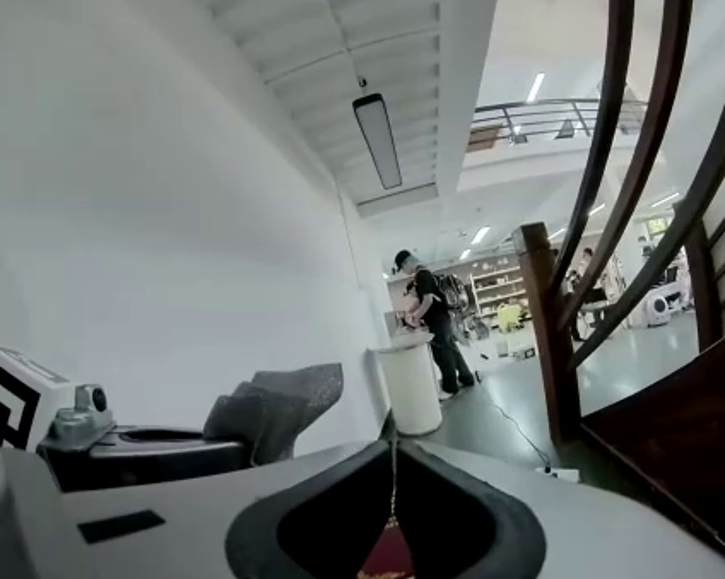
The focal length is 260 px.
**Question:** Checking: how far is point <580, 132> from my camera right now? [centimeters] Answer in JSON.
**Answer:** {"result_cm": 300}

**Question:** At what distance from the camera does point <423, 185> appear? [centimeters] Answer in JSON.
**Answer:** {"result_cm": 341}

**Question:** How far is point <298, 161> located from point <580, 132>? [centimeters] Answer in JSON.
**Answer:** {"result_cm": 438}

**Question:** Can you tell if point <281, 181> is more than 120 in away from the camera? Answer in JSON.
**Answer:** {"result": false}

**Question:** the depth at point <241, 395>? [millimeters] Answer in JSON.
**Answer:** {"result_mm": 178}

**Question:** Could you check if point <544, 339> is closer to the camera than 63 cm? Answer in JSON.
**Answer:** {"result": false}

